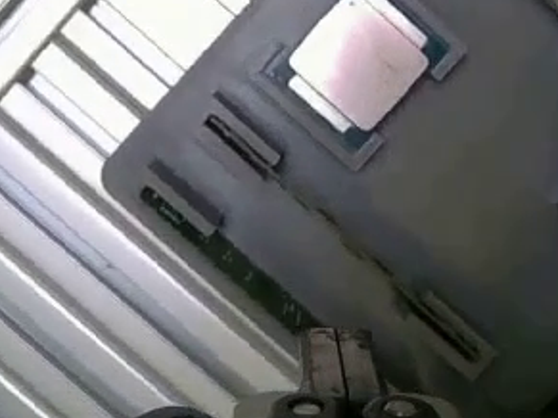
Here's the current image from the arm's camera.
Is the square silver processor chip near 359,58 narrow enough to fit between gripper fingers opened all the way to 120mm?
Yes.

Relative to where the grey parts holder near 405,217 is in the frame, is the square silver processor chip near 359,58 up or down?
Up.

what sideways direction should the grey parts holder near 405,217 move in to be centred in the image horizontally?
Left.

